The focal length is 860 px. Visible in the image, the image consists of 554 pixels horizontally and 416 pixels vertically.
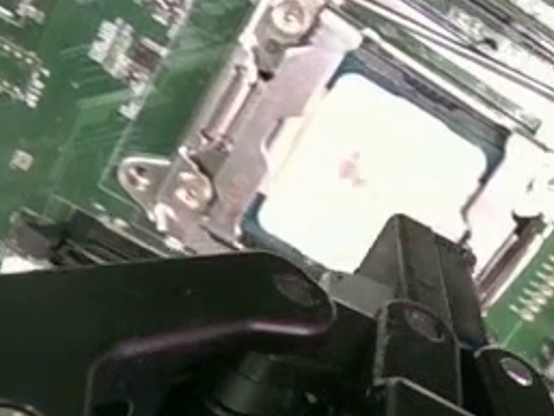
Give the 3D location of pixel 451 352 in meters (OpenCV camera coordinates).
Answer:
(0.025, 0.021, 0.119)

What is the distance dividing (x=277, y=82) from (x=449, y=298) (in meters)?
0.073

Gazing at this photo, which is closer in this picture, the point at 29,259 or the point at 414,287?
the point at 414,287

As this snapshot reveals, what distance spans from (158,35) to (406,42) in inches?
2.16

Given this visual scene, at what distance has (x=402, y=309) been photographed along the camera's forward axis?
4.93 inches

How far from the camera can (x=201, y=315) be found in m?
0.101

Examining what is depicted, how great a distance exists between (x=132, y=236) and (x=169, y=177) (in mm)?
21

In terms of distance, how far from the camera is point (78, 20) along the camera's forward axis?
0.652 ft

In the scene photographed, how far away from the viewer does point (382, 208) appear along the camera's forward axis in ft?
0.652

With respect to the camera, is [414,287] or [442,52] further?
[442,52]

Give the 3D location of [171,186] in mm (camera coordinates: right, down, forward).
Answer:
(-24, -5, 206)

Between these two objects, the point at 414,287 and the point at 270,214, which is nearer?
the point at 414,287

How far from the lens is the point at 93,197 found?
21.4cm

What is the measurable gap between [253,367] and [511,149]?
0.107 m

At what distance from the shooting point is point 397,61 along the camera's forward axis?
0.189 metres

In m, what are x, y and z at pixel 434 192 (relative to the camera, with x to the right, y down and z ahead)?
(0.036, -0.003, 0.196)

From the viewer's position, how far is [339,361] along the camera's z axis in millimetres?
114

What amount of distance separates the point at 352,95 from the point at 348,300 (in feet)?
0.238

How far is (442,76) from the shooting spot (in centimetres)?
19.0

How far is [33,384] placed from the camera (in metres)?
0.079

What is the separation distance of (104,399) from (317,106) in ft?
0.376
